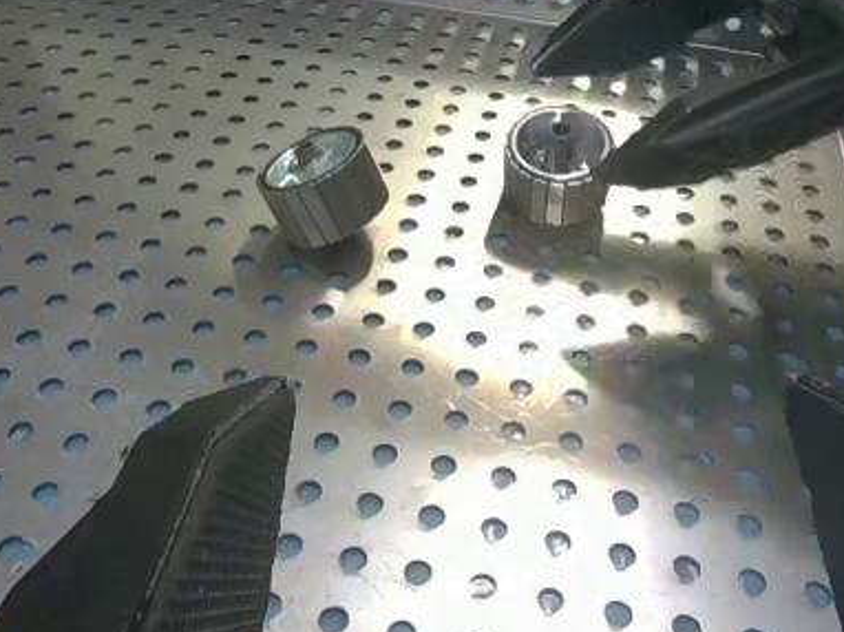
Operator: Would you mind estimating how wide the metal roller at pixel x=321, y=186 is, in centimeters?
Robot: approximately 3.3 centimeters
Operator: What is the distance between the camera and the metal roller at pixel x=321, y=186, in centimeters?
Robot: approximately 24.7 centimeters
